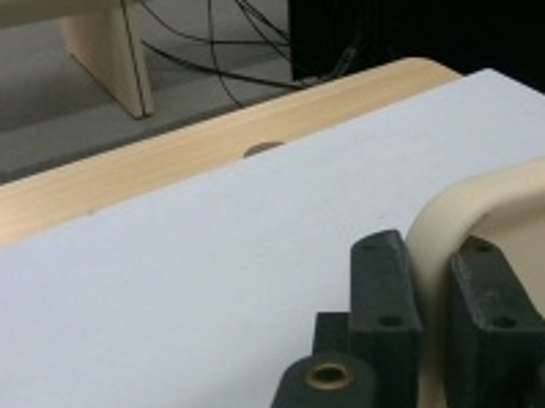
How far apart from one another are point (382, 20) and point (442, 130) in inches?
41.12

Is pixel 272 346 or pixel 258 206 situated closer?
pixel 272 346

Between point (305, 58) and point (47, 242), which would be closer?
point (47, 242)

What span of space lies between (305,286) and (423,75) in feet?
1.154

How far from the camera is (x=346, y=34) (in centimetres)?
160.1

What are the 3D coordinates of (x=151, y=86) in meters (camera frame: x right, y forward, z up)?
(-0.371, 2.012, 0.373)

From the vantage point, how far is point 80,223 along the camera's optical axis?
411 mm

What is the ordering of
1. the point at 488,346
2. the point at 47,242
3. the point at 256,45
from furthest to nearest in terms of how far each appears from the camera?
the point at 256,45 > the point at 47,242 > the point at 488,346

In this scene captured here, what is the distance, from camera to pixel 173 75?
2.081 m

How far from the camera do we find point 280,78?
2028mm

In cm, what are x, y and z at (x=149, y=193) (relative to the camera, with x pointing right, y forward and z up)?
(-8.3, 43.4, 0.7)

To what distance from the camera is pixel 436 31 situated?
4.548ft

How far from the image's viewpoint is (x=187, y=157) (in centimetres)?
50.8

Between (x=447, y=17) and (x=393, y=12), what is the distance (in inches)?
6.05

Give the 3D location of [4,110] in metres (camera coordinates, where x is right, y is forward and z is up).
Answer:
(-0.789, 1.956, 0.275)

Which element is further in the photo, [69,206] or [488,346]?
[69,206]

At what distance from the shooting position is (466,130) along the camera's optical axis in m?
0.487

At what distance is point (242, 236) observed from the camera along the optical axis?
39.3 centimetres

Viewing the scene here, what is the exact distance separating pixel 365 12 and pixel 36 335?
1311mm

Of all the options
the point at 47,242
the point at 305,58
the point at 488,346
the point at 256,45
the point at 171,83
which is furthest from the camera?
the point at 256,45

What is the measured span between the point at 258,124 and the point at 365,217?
18.0cm

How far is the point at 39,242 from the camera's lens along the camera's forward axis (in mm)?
396

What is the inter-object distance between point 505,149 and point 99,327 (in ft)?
1.072
